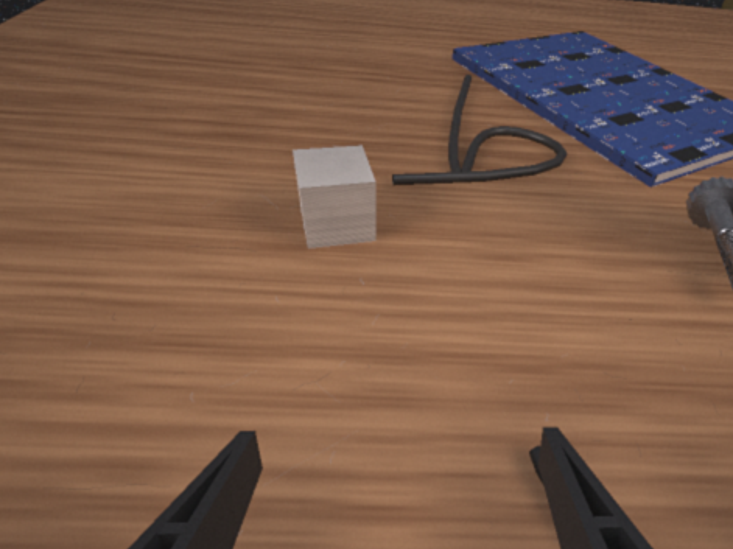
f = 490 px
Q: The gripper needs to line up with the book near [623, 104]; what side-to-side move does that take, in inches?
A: right: 6.3in
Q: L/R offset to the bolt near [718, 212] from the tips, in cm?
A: right: 16.5cm
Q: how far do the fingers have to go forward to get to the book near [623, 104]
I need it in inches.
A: ~12.6in
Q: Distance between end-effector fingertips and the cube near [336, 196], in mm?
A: ~150mm
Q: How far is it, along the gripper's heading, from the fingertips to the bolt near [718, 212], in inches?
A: ~6.7in
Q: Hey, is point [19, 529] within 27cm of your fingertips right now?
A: yes
